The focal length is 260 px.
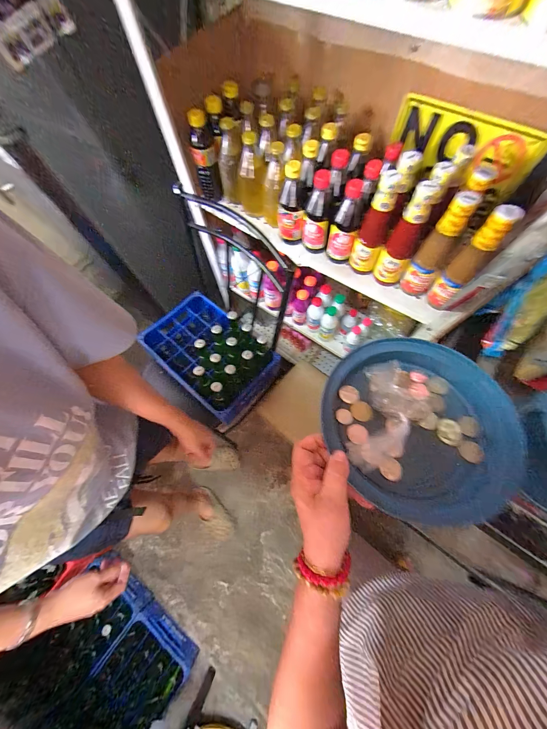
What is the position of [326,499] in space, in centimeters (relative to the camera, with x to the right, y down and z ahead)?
(5.1, 13.1, 25.3)

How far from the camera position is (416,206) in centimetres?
43.5

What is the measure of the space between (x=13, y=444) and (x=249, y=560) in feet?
3.883

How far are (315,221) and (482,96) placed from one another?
1.625 feet

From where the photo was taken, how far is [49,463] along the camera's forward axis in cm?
27.7

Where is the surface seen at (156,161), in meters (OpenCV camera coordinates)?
(-0.278, -0.484, 0.620)

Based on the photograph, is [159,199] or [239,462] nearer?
[159,199]

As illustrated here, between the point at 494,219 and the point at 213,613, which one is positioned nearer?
the point at 494,219

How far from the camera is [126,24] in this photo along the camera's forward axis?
0.393 metres

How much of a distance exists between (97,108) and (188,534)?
1444 millimetres

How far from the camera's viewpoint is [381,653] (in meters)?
0.347

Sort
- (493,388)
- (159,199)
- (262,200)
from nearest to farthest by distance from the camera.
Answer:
(493,388), (262,200), (159,199)

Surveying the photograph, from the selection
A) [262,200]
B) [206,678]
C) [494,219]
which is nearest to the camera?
[494,219]

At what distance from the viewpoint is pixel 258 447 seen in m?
1.240

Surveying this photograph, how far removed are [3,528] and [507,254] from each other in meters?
0.671

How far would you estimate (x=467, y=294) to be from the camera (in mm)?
418

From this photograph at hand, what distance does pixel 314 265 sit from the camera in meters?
0.640

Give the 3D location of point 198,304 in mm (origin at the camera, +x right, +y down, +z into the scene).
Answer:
(-270, -215, 930)

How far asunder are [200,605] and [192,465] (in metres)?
0.550

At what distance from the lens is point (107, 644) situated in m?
0.922

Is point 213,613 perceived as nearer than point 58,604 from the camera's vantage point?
No

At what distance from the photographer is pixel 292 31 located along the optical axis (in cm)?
50.5

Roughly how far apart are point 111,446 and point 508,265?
2.269 feet
